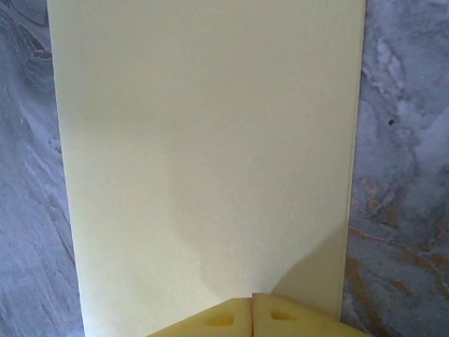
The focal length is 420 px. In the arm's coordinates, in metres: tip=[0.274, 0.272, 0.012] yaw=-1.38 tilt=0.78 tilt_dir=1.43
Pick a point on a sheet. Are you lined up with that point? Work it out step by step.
Sheet: pixel (205, 84)
Spot straight below the gripper: (260, 313)
Error right in the image ≈ -0.014 m
Error up in the image ≈ 0.051 m
Image right, in the arm's axes = (cos(yaw), sin(yaw)) = (cos(-1.38), sin(-1.38)) = (0.190, -0.982)
Image up, in the arm's axes = (-sin(yaw), cos(yaw)) = (0.982, 0.190)
Move = error right × image right + error up × image up = -0.014 × (0.190, -0.982) + 0.051 × (0.982, 0.190) = (0.047, 0.023) m
Target = tip + move = (0.274, 0.272) + (0.047, 0.023) = (0.321, 0.295) m
Length of the move = √(0.047² + 0.023²) = 0.052 m
Lined up (within 0.02 m)? 0.052 ≥ 0.02, so no
